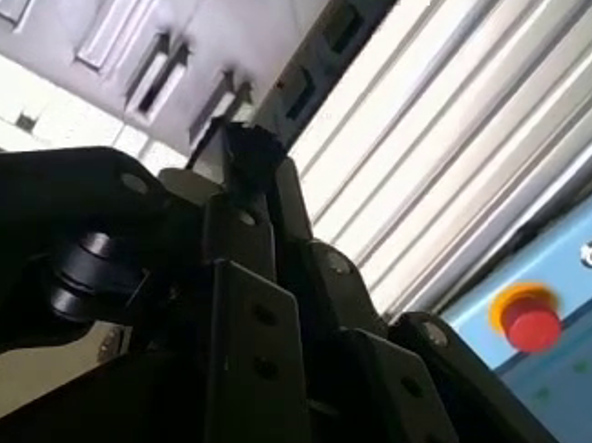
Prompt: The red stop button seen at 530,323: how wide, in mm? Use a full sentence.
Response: A gripper closing on the red stop button seen at 530,323 needs an opening of about 28 millimetres.

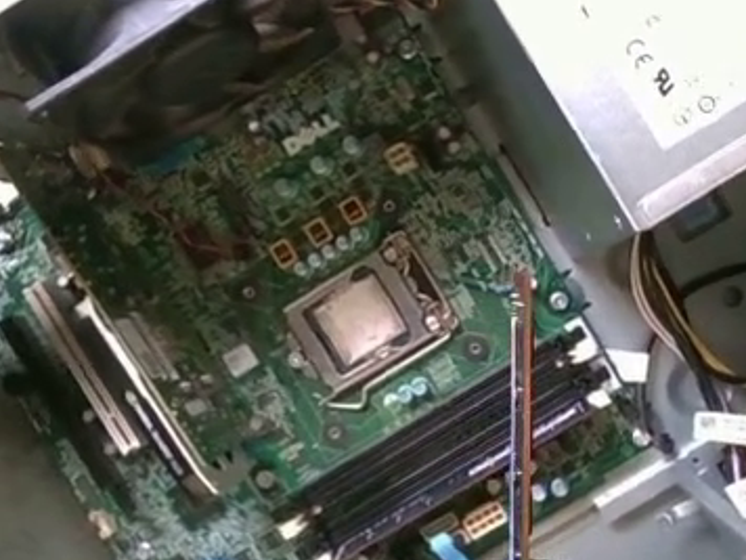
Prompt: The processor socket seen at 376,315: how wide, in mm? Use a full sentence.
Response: A gripper closing on the processor socket seen at 376,315 needs an opening of about 66 millimetres.

